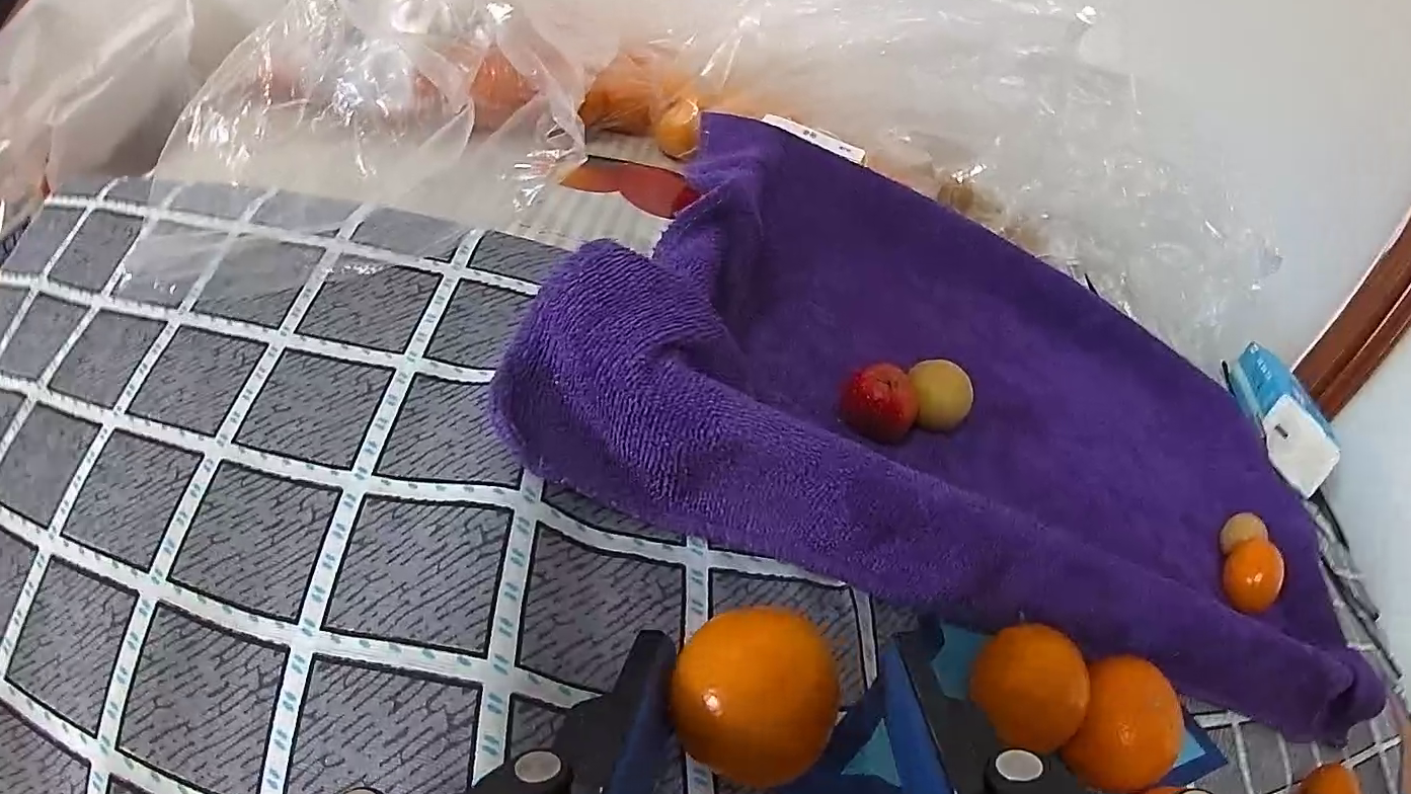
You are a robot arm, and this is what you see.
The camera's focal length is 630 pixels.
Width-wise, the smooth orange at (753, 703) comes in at 3.0 cm.
